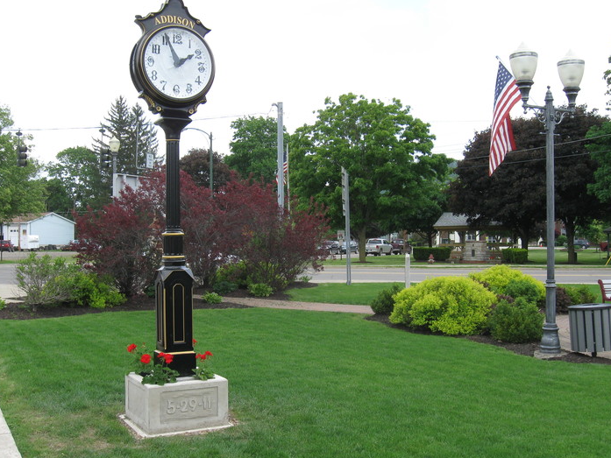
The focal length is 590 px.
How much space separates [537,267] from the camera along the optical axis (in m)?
32.5

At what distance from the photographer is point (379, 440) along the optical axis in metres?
4.98

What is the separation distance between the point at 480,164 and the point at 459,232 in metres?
17.7

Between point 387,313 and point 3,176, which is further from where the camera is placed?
point 3,176

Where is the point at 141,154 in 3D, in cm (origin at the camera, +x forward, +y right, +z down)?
(7530, -2087, -949)

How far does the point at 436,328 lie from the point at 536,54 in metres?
5.01

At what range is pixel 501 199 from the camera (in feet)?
137

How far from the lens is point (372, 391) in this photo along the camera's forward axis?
6.63m

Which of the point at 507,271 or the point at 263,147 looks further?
the point at 263,147

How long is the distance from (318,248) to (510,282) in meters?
7.71

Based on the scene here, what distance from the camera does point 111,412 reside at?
5871mm

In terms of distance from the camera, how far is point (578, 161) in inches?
1540

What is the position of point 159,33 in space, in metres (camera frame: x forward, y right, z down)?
(5.88, -1.45, -1.95)

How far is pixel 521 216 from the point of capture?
41.3m

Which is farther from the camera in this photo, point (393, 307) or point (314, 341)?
point (393, 307)

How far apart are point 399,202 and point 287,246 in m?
22.8

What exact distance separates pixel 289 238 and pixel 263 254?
3.07 ft

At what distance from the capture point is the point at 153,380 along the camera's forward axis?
5.33 metres

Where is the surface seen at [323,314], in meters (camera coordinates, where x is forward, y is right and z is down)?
(13.44, 0.40, 1.94)

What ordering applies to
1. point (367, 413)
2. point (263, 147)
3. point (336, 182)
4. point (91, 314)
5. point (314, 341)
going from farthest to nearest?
point (263, 147) → point (336, 182) → point (91, 314) → point (314, 341) → point (367, 413)

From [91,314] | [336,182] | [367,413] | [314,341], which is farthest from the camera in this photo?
[336,182]

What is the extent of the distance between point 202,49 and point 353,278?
20409 millimetres

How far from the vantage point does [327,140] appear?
40.9 m
